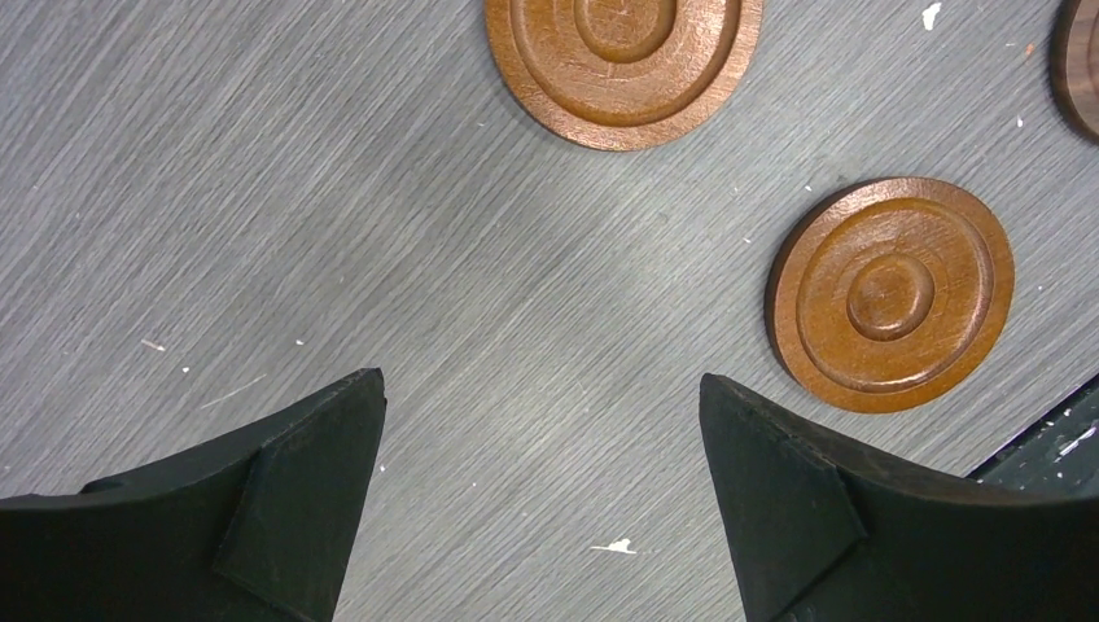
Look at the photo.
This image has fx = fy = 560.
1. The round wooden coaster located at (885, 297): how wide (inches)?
Side to side, the width of the round wooden coaster located at (885, 297) is about 4.3 in.
